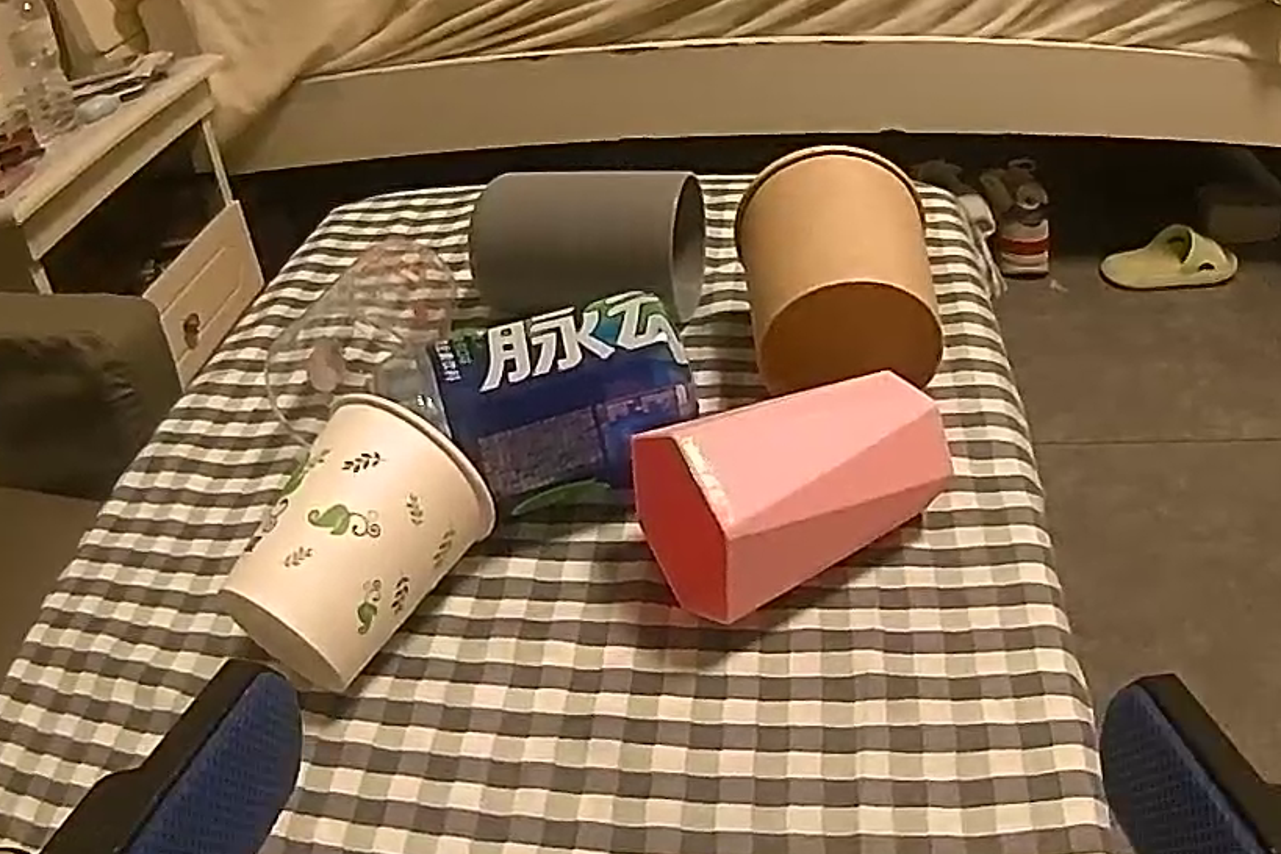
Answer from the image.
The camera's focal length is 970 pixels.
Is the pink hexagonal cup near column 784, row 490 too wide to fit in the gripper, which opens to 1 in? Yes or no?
yes
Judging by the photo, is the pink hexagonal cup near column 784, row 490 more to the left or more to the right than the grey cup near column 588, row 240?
right
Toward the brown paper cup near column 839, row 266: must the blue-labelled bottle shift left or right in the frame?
right
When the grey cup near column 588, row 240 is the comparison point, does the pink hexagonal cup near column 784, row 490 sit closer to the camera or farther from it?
closer
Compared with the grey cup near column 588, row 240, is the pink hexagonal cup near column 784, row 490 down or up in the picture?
down
